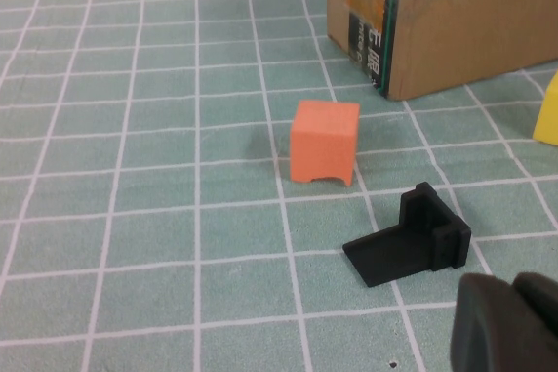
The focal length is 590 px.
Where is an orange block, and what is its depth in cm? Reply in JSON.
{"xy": [326, 140], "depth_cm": 32.8}
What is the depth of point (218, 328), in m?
0.274
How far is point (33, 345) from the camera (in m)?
0.271
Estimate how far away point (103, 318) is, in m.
0.281
